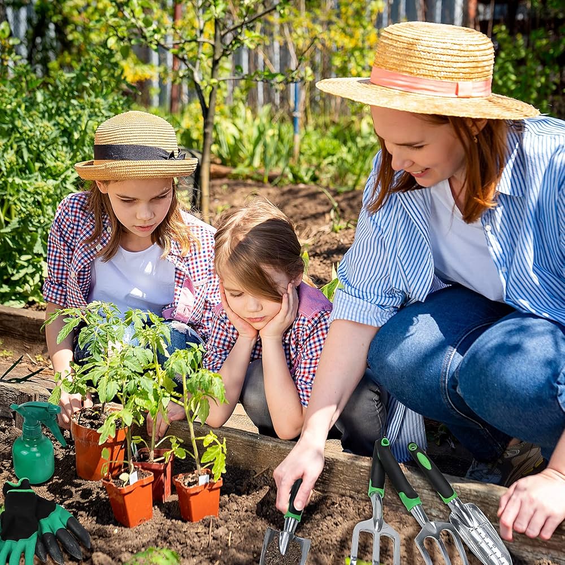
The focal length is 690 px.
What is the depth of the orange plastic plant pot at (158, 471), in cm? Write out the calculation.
Endpoints: (157, 448), (157, 502)
Real size ~ 13.5 cm
Apparent size = 502 - 448 = 54 px
Depth = focal length * real size / apparent size = 690 * 13.5 / 54 = 172.5 cm
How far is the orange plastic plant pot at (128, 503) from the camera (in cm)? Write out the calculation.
Endpoints: (146, 471), (146, 521)
Real size ~ 11.7 cm
Apparent size = 521 - 471 = 50 px
Depth = focal length * real size / apparent size = 690 * 11.7 / 50 = 161.5 cm
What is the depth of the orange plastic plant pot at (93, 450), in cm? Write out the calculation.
Endpoints: (124, 429), (79, 477)
Real size ~ 17.0 cm
Apparent size = sqrt((124 - 79)**2 + (477 - 429)**2) = 66 px
Depth = focal length * real size / apparent size = 690 * 17.0 / 66 = 177.7 cm
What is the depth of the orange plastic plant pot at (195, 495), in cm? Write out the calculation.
Endpoints: (173, 482), (222, 482)
Real size ~ 11.7 cm
Apparent size = 222 - 173 = 49 px
Depth = focal length * real size / apparent size = 690 * 11.7 / 49 = 164.8 cm
